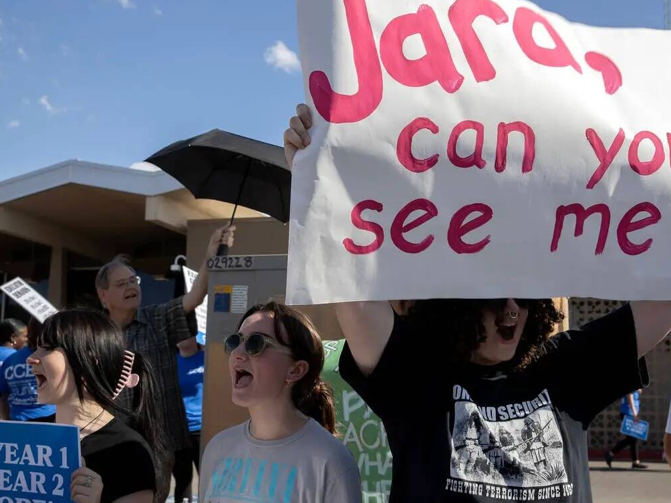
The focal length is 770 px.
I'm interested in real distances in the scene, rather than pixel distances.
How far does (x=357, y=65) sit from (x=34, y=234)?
1446 centimetres

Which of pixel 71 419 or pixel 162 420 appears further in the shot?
pixel 162 420

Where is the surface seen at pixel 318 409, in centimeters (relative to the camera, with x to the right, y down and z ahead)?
(-5, 50, 242)

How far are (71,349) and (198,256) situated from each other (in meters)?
10.8

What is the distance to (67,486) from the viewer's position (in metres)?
2.13

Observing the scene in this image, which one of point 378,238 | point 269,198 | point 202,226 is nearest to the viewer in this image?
point 378,238

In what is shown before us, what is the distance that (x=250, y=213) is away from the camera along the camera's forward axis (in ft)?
41.6

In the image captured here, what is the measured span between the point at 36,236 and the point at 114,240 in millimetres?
1804

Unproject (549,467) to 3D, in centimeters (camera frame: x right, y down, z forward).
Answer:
(50, 51, 180)

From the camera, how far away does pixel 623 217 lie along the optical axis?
1946 mm

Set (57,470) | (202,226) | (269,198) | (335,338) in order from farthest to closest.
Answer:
(202,226) → (269,198) → (335,338) → (57,470)

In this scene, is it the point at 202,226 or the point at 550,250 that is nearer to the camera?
the point at 550,250

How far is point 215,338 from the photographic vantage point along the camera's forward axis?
169 inches

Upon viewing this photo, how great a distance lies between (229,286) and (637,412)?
31.8ft

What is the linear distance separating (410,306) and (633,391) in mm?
622

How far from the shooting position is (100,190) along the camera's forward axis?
45.3 feet

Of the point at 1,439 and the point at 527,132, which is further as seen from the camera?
the point at 1,439

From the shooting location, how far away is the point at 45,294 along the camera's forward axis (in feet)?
55.9

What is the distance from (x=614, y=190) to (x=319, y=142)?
30.6 inches

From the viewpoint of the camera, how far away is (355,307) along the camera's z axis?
1.81 m

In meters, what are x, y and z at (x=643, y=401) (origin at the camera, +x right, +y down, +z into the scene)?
(5.84, 2.83, 14.37)

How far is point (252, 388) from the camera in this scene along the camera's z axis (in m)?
2.24

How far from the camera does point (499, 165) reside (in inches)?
74.1
